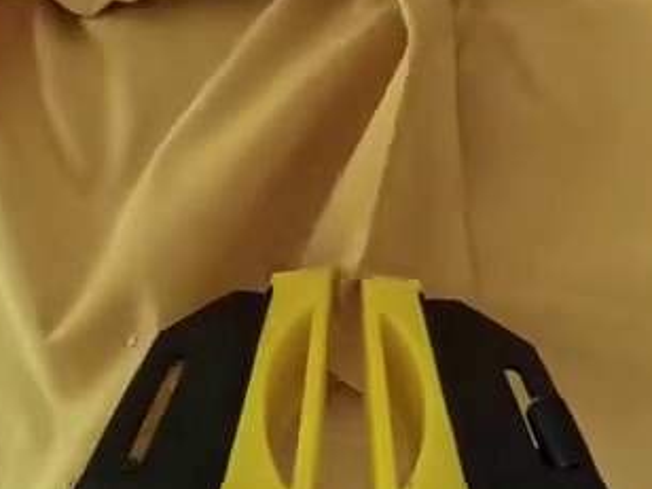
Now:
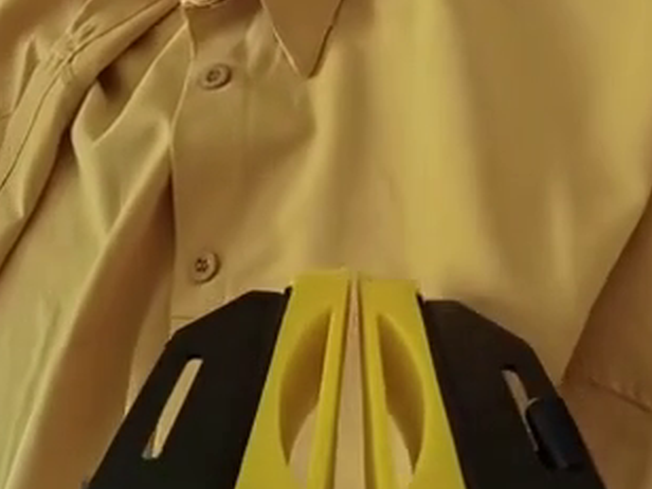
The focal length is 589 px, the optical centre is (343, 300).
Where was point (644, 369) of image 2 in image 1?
out of view
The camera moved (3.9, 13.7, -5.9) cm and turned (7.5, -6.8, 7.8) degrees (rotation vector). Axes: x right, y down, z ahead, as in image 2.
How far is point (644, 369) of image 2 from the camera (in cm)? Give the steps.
In image 1: out of view, so can't triangulate
Depth ~ 18.9 cm
